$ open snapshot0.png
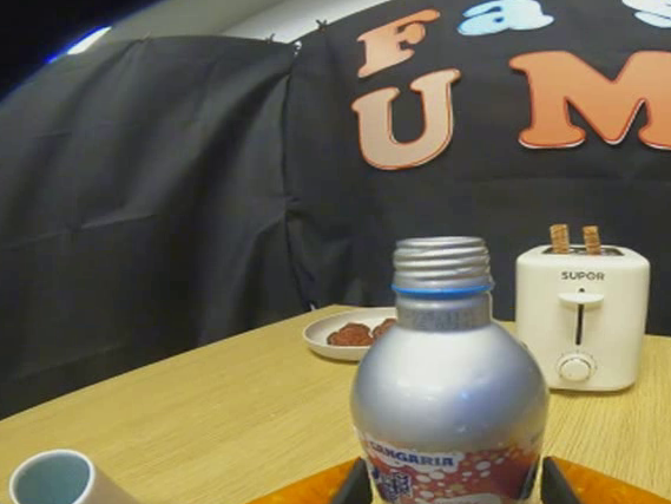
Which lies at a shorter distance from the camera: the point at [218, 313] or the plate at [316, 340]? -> The plate at [316, 340].
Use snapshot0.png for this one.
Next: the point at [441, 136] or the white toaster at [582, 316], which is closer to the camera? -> The white toaster at [582, 316].
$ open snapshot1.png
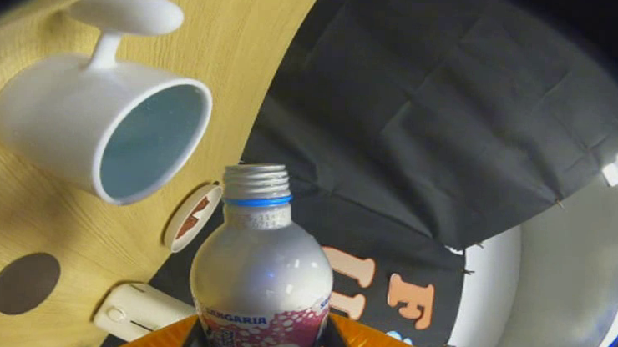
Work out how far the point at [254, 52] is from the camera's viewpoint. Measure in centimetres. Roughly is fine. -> ~36 cm.
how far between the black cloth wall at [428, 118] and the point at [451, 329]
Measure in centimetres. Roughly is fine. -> ~101 cm.
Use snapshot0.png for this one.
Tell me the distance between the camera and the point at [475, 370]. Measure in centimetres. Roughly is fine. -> ~9 cm.
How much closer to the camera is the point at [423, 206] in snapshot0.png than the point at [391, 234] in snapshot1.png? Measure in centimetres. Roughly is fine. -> 23 cm.
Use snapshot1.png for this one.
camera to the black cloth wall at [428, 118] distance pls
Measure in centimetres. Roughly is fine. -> ~74 cm.
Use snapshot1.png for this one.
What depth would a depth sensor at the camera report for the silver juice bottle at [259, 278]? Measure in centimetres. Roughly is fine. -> ~9 cm.
